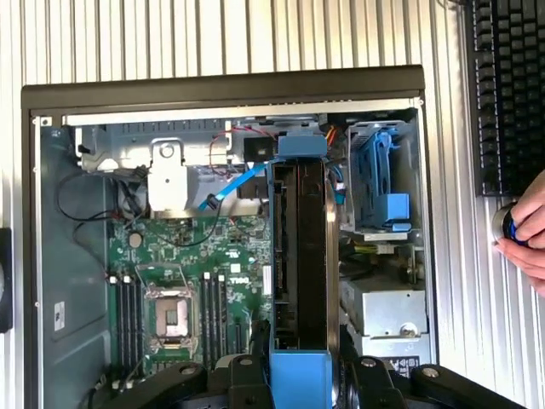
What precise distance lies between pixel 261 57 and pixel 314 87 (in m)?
0.221

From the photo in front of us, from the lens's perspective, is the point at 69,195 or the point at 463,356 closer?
the point at 69,195

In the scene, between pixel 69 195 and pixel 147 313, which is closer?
pixel 69 195

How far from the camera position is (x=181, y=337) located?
483mm

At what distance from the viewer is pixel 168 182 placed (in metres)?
0.411

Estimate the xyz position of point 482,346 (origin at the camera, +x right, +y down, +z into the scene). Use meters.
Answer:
(0.315, 0.206, 0.495)

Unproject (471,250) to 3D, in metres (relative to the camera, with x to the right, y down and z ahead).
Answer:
(0.301, 0.063, 0.501)

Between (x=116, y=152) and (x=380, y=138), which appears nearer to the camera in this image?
(x=380, y=138)

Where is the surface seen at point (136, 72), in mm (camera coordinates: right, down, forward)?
(-214, -216, 527)

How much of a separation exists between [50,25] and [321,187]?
0.630 m

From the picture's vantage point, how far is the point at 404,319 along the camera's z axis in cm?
33.2

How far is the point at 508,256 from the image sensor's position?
1.562ft

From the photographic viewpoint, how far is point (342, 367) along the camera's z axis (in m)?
0.105

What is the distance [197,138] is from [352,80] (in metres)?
0.194

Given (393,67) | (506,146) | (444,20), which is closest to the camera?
(393,67)

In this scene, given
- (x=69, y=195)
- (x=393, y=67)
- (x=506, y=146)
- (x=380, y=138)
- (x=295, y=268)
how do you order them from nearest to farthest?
1. (x=295, y=268)
2. (x=393, y=67)
3. (x=380, y=138)
4. (x=69, y=195)
5. (x=506, y=146)

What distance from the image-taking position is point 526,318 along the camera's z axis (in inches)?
19.46

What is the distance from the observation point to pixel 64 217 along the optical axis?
1.272 ft

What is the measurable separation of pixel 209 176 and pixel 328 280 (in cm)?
37.6

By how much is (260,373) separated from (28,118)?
1.266 feet

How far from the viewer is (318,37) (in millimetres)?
519

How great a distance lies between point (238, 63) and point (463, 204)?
40.7cm

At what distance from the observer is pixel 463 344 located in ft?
1.626
